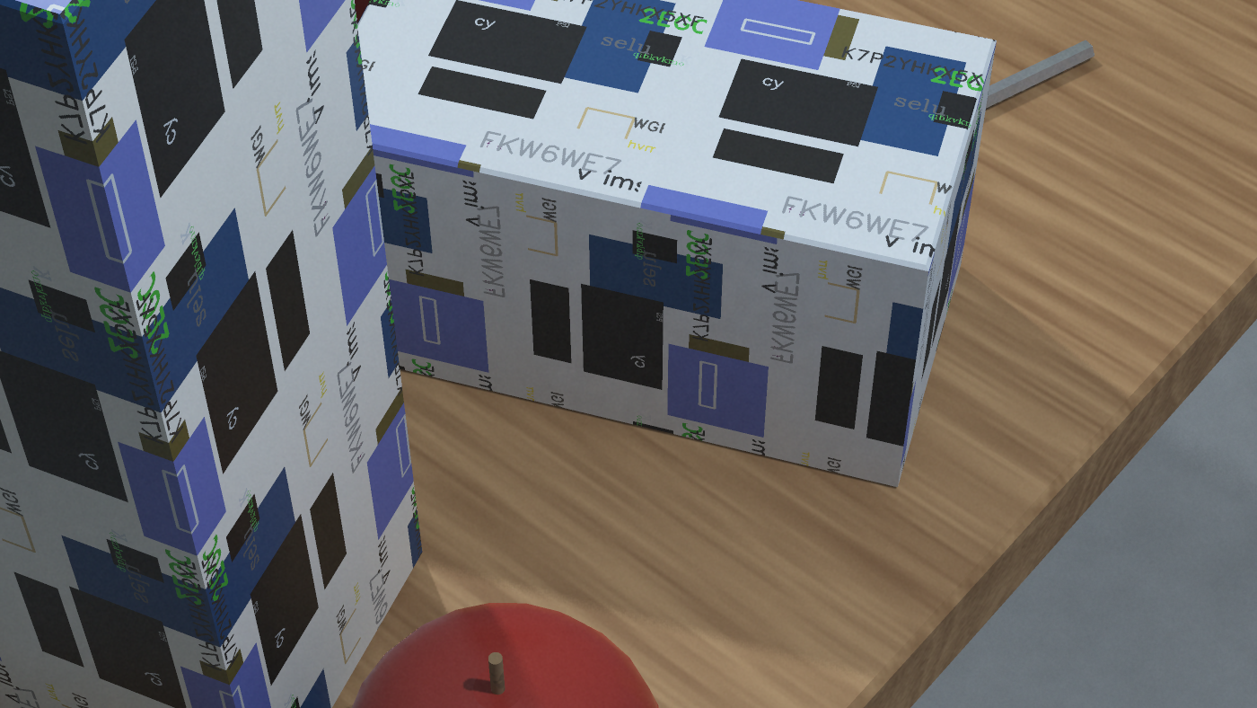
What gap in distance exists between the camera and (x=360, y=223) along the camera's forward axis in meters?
0.422

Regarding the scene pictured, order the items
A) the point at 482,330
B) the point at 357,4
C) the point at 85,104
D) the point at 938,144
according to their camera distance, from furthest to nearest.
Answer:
the point at 357,4
the point at 482,330
the point at 938,144
the point at 85,104

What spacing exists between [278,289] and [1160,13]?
0.305 meters

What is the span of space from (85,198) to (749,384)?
20.6 cm

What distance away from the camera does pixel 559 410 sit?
0.538 m

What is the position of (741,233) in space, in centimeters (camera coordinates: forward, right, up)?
(47.5, 2.2, 2.4)

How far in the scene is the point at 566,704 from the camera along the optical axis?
0.427m

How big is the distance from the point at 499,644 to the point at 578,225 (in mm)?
96

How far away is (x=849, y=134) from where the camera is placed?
490mm

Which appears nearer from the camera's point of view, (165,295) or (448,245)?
(165,295)

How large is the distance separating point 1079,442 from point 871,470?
4.9 cm

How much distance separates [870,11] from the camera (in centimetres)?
62.0

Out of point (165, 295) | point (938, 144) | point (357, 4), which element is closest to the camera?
point (165, 295)

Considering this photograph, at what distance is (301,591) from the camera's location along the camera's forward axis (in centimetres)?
45.1

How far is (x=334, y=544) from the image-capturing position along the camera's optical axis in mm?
461

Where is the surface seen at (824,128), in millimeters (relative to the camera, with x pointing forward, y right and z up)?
(491, 40, 46)

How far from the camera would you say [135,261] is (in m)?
0.346

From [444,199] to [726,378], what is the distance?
0.072 meters

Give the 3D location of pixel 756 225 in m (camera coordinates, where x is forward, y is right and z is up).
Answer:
(0.474, 0.025, 0.025)

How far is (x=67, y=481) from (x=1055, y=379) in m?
0.239

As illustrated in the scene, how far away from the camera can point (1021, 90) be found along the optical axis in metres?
0.598

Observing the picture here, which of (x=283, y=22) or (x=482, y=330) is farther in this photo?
(x=482, y=330)
